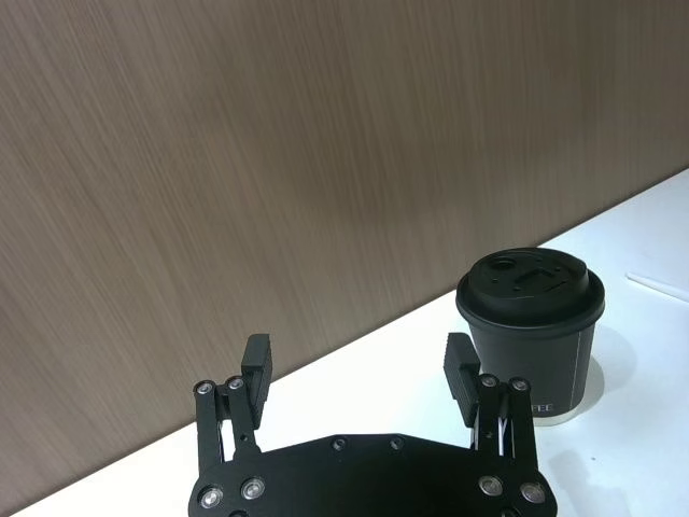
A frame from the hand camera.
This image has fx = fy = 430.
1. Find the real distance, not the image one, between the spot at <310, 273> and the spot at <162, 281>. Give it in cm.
13.0 cm.
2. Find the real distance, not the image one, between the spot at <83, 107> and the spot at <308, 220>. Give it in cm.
18.9 cm.
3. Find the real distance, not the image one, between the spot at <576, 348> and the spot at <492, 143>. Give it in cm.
26.2 cm.
